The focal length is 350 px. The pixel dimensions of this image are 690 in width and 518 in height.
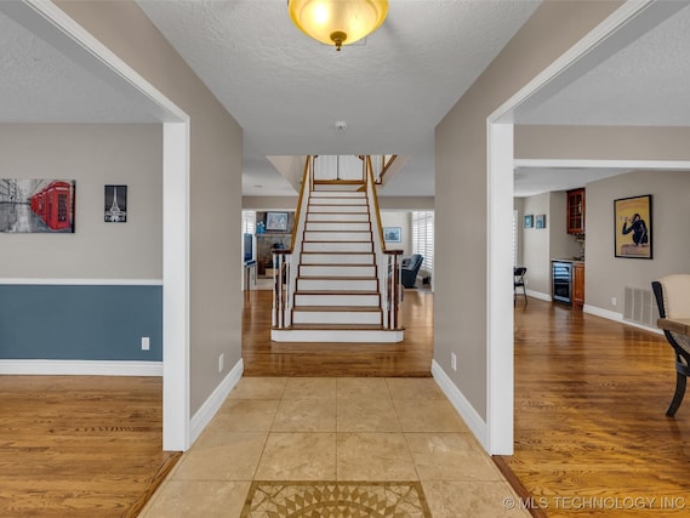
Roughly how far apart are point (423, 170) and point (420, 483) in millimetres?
4231

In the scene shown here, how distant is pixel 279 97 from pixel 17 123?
248 centimetres

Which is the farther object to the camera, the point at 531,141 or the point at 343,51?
the point at 531,141

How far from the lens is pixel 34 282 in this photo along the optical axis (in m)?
3.13

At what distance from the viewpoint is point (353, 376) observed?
127 inches

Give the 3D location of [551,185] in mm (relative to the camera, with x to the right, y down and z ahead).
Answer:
(3818, -1373, 6604)

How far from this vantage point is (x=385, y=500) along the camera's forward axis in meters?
1.68

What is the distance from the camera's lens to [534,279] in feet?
26.0

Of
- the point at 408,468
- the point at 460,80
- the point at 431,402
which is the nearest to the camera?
the point at 408,468

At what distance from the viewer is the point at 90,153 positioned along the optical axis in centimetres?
312

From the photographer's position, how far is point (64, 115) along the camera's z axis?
2.91m

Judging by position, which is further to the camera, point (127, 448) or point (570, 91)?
point (570, 91)

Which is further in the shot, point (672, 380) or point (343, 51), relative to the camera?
point (672, 380)

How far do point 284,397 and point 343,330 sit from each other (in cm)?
157

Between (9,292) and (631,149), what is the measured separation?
5.79 m

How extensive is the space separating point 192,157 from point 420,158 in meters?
3.05

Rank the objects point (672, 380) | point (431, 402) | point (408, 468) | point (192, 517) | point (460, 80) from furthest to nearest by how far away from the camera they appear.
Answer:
point (672, 380) > point (431, 402) > point (460, 80) > point (408, 468) > point (192, 517)

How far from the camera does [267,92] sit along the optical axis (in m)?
2.50

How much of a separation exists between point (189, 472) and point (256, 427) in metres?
0.52

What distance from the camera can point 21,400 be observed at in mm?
2656

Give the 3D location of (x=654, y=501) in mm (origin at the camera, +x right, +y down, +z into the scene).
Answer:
(1506, 1183, 1747)

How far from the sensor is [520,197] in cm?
834

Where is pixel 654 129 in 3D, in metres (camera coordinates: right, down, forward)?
(2.78, -1.17, 3.22)
